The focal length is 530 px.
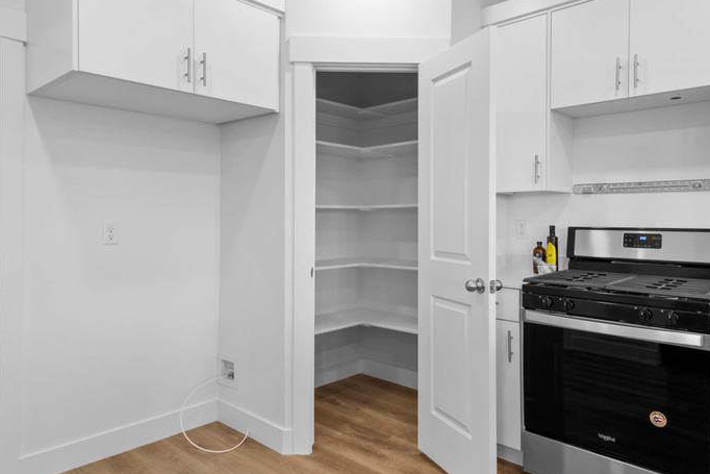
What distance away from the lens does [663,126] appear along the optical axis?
262 cm

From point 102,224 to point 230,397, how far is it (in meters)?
1.24

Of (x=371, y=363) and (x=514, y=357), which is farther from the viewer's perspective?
(x=371, y=363)

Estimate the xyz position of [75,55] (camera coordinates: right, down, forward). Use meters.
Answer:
(-1.09, -0.71, 2.06)

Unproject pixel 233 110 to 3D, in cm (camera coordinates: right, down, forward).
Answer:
(-64, -67, 277)

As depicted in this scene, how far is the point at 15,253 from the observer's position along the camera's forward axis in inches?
97.0

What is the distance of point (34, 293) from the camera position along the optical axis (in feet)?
8.33

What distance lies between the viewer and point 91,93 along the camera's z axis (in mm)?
2422

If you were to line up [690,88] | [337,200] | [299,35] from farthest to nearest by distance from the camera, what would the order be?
[337,200] → [299,35] → [690,88]

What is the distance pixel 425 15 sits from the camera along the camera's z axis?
277cm

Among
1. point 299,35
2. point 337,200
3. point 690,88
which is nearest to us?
point 690,88

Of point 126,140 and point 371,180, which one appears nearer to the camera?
point 126,140

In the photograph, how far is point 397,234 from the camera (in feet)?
12.9

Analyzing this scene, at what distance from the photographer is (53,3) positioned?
2.19m

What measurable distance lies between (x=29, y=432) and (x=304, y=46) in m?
2.28

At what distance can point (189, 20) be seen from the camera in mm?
2403

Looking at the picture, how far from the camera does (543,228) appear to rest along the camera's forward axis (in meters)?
3.05

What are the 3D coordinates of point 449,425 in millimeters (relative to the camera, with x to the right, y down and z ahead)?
(450, 890, 2535)

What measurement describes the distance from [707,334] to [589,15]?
1.58 m

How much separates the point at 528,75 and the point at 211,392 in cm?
259

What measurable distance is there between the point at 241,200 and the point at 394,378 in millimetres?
1864

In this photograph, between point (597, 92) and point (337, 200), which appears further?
point (337, 200)

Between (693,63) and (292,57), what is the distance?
6.23 feet
